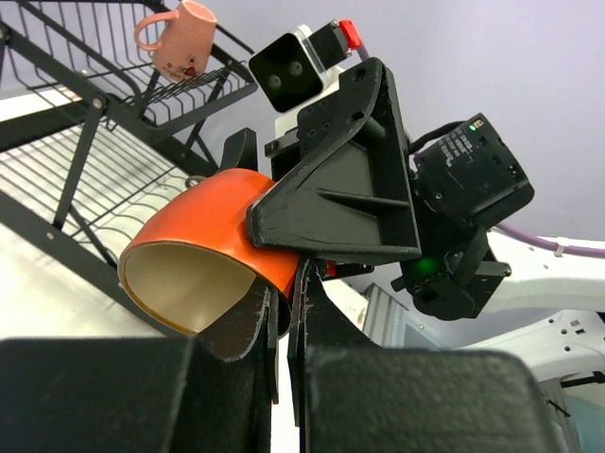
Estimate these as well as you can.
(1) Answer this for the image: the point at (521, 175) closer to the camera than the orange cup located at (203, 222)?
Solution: Nope
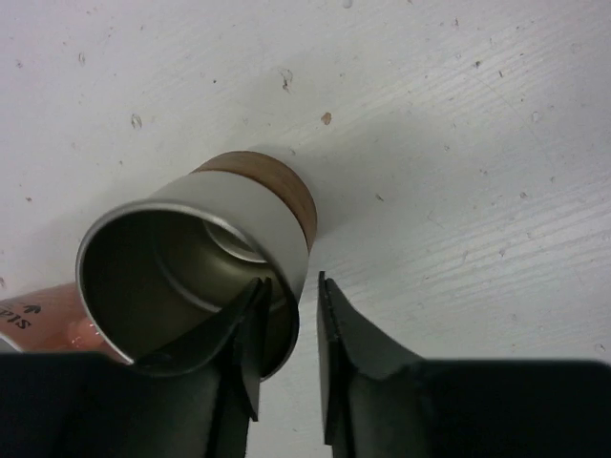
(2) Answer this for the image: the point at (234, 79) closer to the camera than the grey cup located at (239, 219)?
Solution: Nope
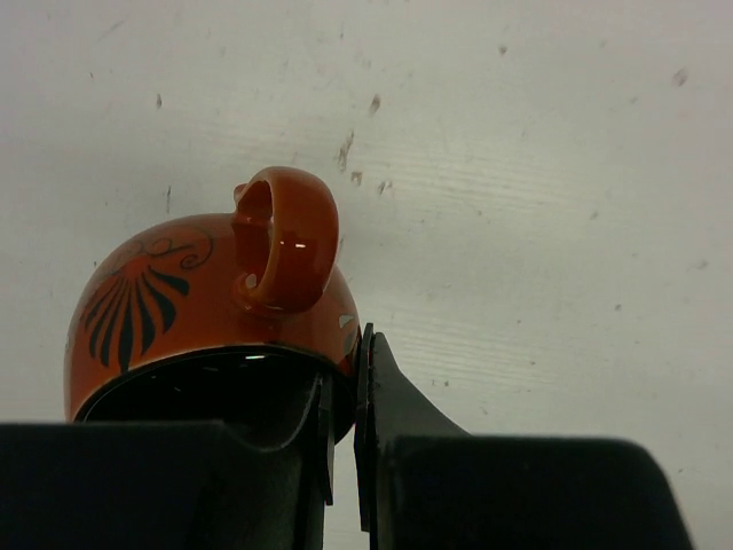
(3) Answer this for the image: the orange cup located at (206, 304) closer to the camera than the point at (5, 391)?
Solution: Yep
